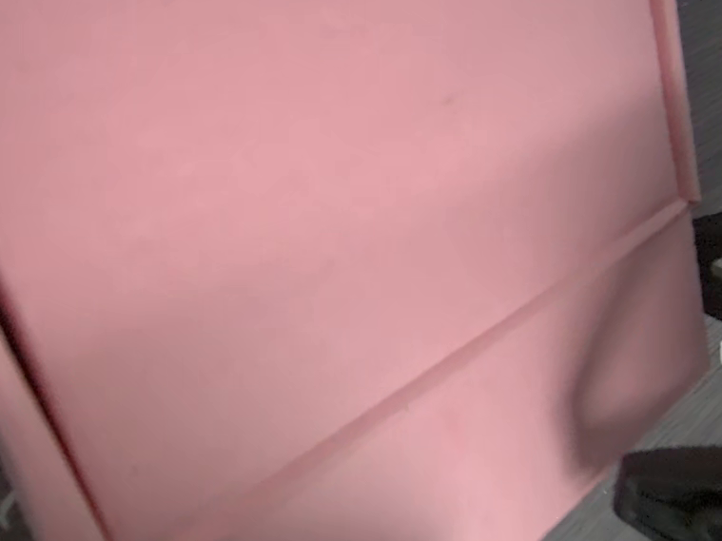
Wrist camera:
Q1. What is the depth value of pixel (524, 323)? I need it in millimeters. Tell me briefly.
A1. About 119mm from the camera.

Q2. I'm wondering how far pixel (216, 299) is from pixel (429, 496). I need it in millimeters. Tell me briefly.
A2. It comes to 49mm.

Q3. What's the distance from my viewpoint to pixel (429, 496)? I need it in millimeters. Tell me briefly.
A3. 105mm, roughly.

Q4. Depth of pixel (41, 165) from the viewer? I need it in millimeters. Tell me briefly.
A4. Approximately 69mm.

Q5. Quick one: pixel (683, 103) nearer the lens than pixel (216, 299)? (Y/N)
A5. N

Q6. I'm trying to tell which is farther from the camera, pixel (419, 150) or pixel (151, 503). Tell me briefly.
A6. Probably pixel (419, 150).

